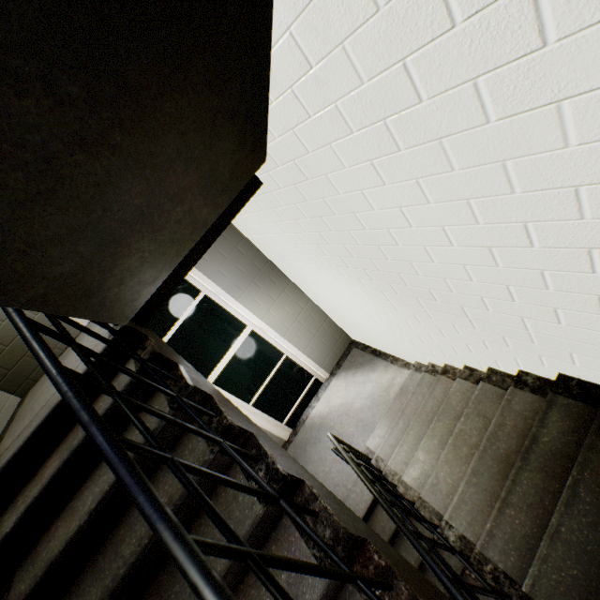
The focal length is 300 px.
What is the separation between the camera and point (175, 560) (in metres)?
0.61

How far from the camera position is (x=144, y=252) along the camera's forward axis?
1550 millimetres

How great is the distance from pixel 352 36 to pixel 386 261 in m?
1.51

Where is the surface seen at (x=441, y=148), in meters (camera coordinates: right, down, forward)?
(0.60, -0.65, 1.29)

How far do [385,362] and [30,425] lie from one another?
4.21 metres

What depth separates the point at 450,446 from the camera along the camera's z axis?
2.69 meters

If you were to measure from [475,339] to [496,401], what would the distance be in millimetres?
617

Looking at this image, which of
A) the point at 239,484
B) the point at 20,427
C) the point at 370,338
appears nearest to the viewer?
the point at 239,484

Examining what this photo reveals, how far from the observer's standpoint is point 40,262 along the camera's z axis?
101 centimetres

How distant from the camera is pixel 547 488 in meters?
1.89

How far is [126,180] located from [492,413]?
3.14 meters

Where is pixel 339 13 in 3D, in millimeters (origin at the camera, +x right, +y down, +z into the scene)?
(144, -1034, 1083)

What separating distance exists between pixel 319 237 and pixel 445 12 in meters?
1.91

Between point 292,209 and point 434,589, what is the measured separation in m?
2.50

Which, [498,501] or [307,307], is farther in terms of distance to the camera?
[307,307]

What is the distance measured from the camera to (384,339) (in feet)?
14.1

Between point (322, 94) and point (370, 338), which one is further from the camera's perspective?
point (370, 338)

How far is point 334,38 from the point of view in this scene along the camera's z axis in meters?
1.17

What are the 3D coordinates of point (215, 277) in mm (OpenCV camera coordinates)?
(-1149, -298, 4062)

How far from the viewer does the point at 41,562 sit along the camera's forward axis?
1502 millimetres

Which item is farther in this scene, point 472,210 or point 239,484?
point 472,210

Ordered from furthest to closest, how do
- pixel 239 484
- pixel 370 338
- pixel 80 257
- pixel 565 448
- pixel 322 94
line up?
pixel 370 338 > pixel 565 448 > pixel 322 94 > pixel 80 257 > pixel 239 484

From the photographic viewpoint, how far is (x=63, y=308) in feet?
4.16
